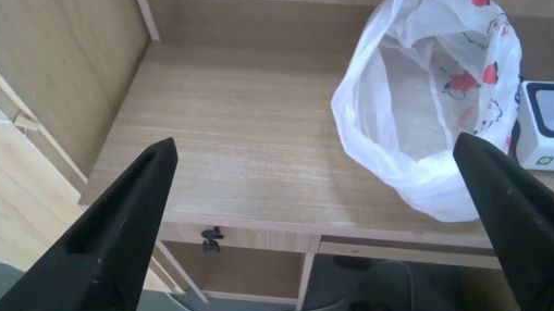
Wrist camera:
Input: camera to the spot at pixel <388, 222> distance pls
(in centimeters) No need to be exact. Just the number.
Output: 45
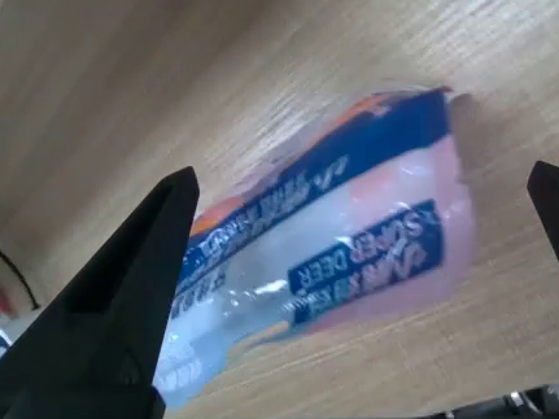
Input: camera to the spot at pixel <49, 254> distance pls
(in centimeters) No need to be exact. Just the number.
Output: 47
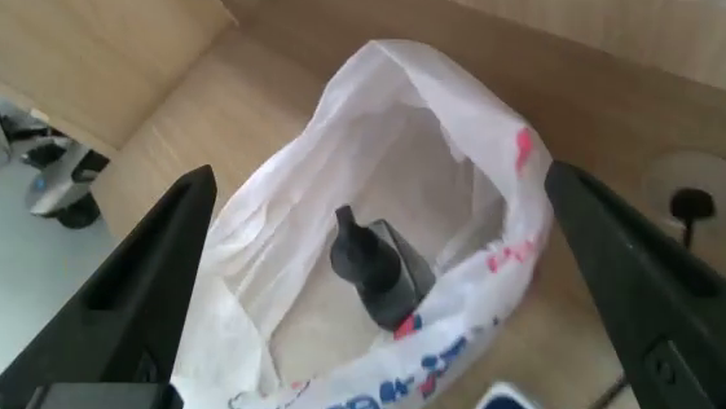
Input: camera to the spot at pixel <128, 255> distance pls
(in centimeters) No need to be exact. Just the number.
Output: 8
